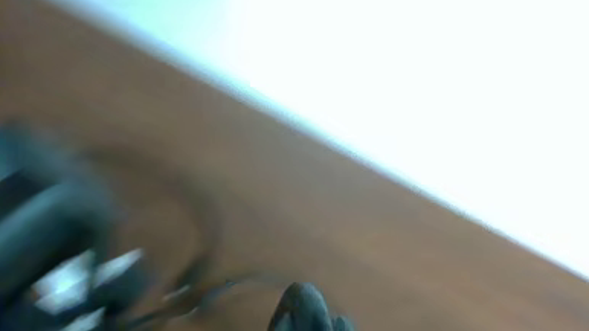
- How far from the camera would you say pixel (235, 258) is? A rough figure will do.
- 49 cm
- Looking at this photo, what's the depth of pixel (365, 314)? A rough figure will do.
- 47 cm
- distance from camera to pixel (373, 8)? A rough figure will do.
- 53 cm
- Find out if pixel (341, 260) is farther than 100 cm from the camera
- no
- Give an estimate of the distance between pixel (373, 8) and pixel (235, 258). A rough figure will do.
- 30 cm
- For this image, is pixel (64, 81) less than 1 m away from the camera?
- yes
